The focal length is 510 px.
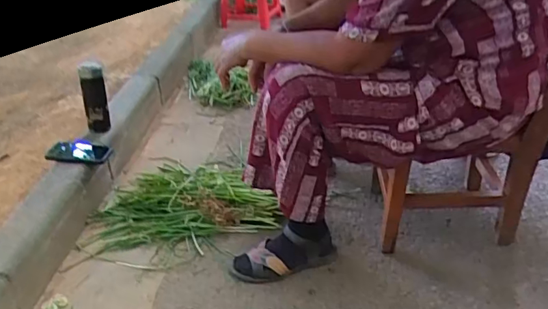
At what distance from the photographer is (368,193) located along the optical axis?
1421 mm

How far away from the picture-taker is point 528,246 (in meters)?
1.191

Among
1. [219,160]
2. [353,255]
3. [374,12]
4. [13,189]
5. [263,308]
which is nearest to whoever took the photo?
[374,12]

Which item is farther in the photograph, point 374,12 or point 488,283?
point 488,283

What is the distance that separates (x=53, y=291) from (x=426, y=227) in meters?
0.887

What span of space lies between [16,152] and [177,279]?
28.96 inches

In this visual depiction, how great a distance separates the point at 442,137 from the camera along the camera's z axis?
94.2cm

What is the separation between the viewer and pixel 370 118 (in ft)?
3.180

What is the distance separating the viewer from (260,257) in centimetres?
112.7

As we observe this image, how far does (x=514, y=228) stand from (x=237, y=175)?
0.703 metres

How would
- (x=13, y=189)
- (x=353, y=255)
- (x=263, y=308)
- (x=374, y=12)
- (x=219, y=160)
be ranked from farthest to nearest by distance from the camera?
(x=219, y=160)
(x=13, y=189)
(x=353, y=255)
(x=263, y=308)
(x=374, y=12)

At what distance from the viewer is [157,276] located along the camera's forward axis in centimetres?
115.6

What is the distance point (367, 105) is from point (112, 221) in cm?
75.9

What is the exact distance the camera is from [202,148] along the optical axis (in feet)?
5.514

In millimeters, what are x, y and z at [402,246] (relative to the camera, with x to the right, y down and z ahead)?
(312, 222, 1236)

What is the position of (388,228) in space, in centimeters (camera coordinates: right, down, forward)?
(26.4, 17.0, 117.0)

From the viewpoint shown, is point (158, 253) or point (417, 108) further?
point (158, 253)

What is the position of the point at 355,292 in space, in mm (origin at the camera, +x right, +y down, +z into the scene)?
(172, 291, 1076)

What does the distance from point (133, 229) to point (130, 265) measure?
0.448 feet

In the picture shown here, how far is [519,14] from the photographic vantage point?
91.6cm

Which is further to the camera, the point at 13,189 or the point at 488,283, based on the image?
the point at 13,189

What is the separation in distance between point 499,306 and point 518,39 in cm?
52.6

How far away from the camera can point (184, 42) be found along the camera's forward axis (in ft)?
7.530
